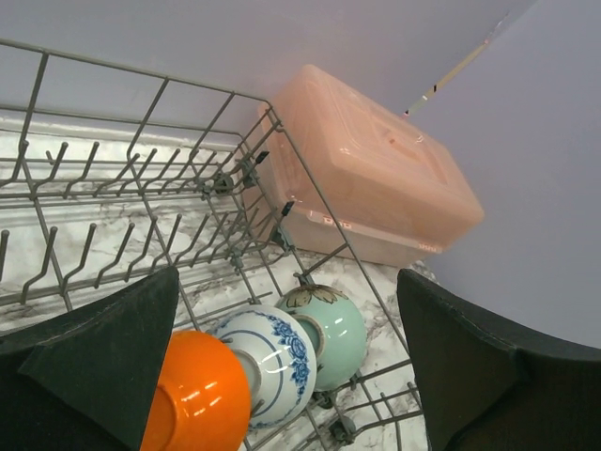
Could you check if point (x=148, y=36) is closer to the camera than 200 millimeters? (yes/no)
No.
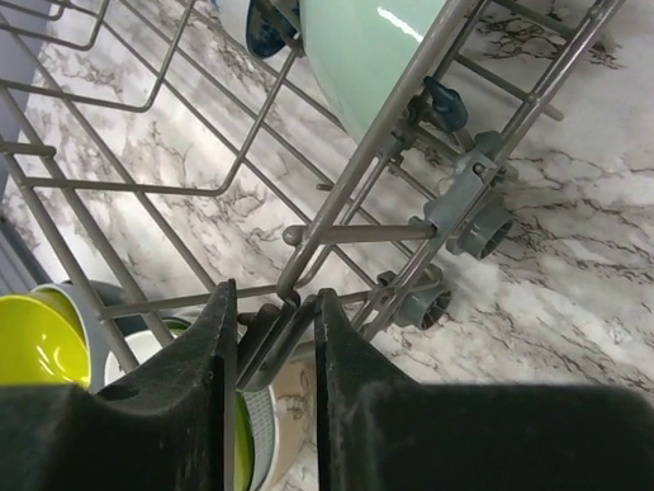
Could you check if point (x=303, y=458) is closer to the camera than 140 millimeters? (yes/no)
No.
